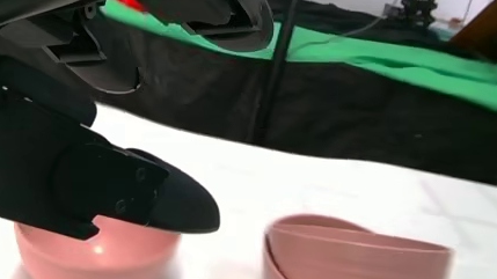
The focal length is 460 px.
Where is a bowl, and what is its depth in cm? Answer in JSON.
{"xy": [104, 271], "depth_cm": 25.6}
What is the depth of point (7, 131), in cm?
9.0
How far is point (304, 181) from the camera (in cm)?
56.1
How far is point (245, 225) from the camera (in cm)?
44.6
